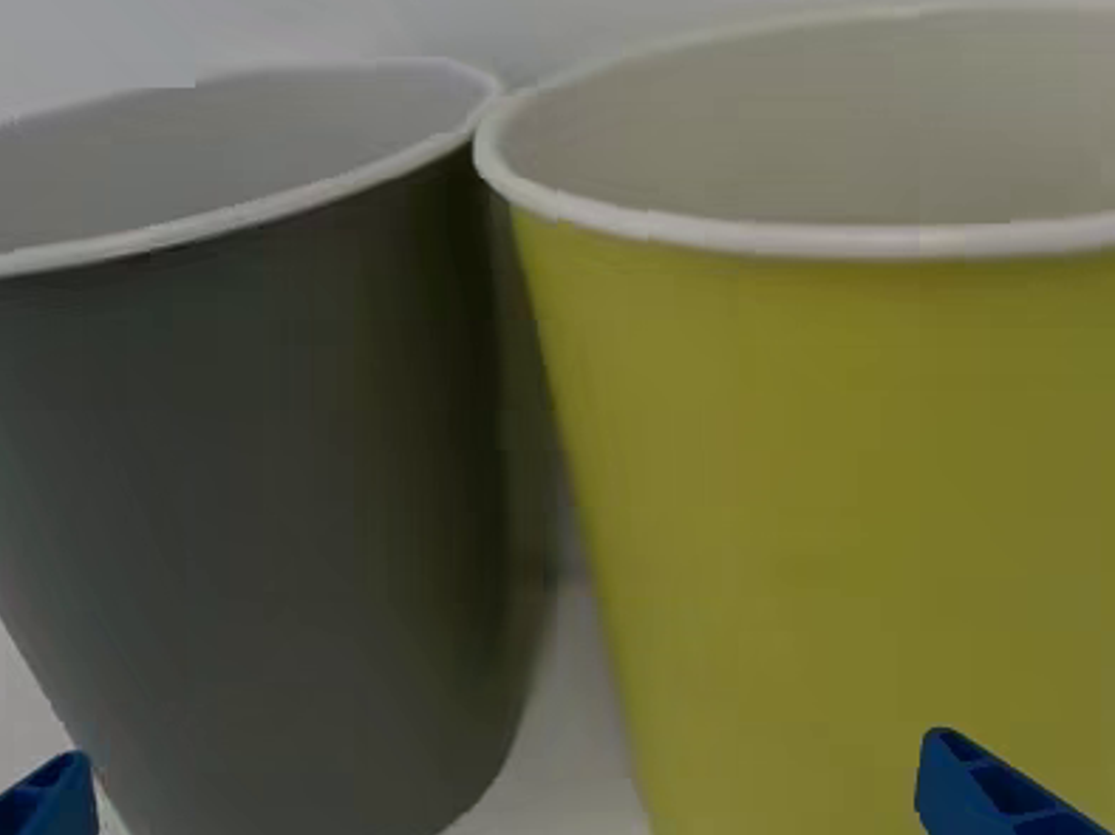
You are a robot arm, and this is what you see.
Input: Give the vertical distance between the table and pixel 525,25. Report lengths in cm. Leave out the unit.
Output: 23.5
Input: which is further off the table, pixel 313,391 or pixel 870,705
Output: pixel 313,391
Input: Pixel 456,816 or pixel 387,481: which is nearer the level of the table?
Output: pixel 456,816
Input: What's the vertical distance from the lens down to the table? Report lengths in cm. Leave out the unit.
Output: 29.4
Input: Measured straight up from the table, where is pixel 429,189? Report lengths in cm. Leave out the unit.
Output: 22.0
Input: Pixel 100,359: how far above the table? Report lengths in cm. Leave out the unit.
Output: 20.3
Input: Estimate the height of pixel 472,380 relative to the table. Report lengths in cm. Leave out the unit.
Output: 15.8
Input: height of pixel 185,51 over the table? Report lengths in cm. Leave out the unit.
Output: 23.8
